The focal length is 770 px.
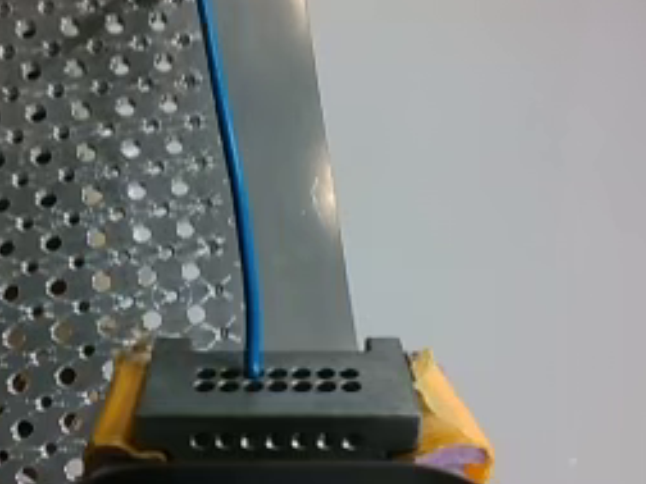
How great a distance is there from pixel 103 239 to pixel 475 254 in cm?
18.2

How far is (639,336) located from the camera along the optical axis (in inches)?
16.21

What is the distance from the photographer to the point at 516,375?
391mm

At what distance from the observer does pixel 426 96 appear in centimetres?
39.9

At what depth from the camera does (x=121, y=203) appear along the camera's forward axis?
1.127ft

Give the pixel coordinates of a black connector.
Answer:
[280, 390]

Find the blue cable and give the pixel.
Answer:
(242,211)

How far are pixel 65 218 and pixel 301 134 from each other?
11.6 cm

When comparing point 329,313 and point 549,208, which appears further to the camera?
point 549,208

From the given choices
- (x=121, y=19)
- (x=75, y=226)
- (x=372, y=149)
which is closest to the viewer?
(x=75, y=226)

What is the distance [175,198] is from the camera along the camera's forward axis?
349 mm

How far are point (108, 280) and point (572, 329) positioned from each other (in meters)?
0.23

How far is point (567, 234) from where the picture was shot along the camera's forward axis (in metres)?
0.41

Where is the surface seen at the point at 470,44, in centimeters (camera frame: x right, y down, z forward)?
(7.5, -10.1, 41.0)

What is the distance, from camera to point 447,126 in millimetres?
399

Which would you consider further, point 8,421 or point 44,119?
point 44,119

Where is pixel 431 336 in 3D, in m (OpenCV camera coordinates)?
(0.053, 0.046, 0.381)

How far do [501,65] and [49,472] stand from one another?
0.30 metres

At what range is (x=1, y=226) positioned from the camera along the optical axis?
33.0cm
